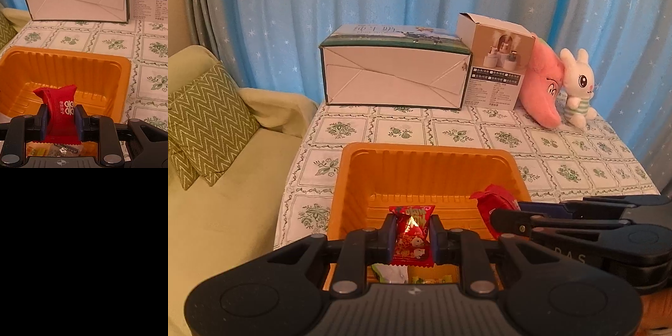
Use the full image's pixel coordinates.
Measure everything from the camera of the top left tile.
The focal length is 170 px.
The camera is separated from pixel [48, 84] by 309 mm.
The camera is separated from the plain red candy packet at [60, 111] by 139 mm.
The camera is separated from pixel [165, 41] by 342 mm.
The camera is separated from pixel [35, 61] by 286 mm.
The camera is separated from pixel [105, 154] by 65 mm.
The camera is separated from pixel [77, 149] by 212 mm.
